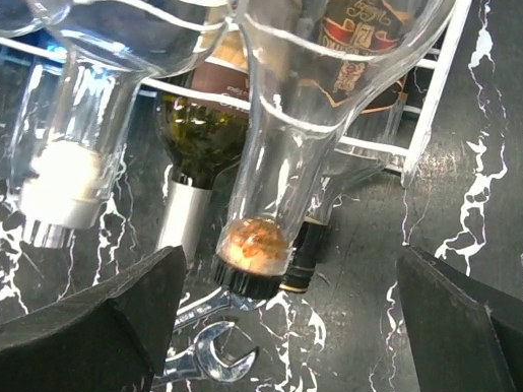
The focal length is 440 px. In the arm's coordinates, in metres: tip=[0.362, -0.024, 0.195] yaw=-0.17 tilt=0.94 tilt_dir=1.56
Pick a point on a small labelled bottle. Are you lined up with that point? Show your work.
Small labelled bottle: pixel (203, 126)
Spot straight below the gripper: (343, 234)
Offset right in the picture ≈ -0.082 m
Offset up in the picture ≈ 0.071 m
Picture right, in the arm's axes = (cos(yaw), sin(yaw)) = (cos(-0.17), sin(-0.17)) = (0.986, -0.169)
Picture up, in the arm's axes = (-sin(yaw), cos(yaw)) = (0.169, 0.986)
Move = offset right × picture right + offset up × picture up = -0.082 × (0.986, -0.169) + 0.071 × (0.169, 0.986) = (-0.069, 0.084) m
Target = tip + move = (0.362, -0.024) + (-0.069, 0.084) = (0.293, 0.060) m
Length of the move = √((-0.069)² + 0.084²) = 0.109 m
Lined up (within 0.02 m)? 0.109 ≥ 0.02, so no
